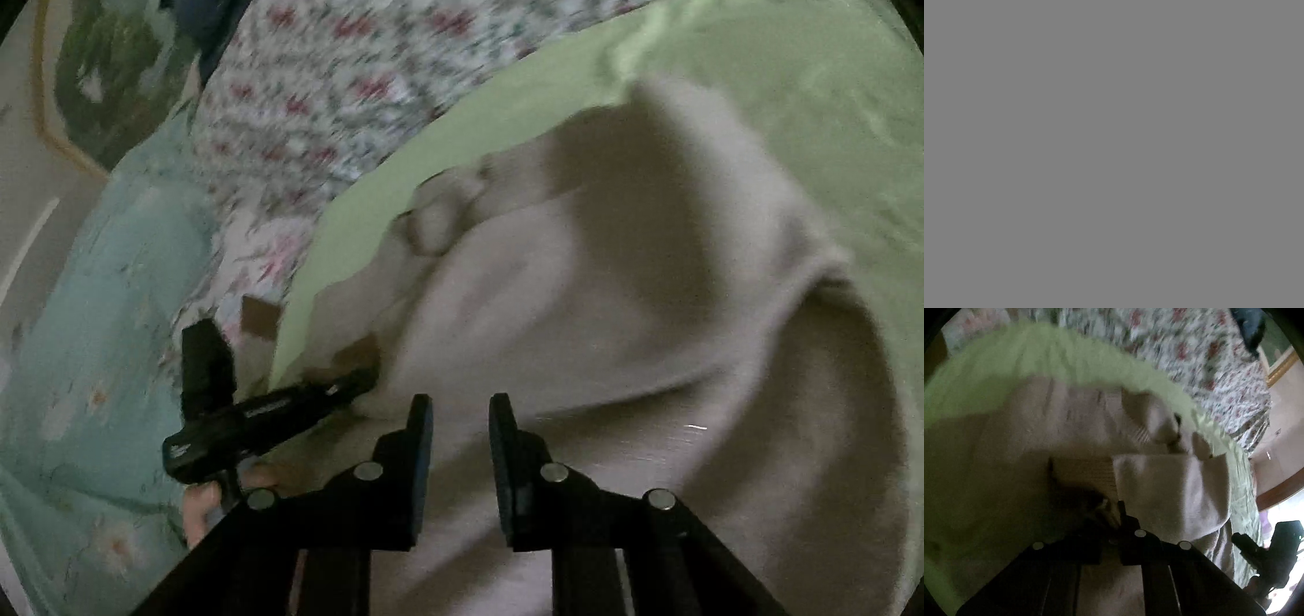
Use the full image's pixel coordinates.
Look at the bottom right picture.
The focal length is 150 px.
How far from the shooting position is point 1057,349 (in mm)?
178

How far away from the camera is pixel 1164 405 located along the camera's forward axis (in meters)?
0.229

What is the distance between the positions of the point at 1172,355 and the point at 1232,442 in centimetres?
50.3

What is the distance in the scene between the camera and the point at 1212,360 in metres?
0.254

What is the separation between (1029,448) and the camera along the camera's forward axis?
0.119 m

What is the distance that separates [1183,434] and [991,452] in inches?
11.31

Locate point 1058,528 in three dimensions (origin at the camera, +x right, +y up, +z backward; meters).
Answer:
(-0.045, -0.053, -0.111)

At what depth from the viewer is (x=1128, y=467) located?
0.156 m

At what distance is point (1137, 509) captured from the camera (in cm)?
14.5

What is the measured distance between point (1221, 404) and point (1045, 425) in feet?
1.863

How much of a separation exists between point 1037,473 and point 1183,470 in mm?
173

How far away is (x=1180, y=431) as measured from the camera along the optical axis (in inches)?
9.59

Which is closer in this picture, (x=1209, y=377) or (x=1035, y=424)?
(x=1035, y=424)

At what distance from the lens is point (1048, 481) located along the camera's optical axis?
0.396 ft

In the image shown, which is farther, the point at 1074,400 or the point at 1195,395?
the point at 1195,395

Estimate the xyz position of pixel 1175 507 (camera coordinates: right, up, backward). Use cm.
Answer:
(7.5, -4.9, -15.7)
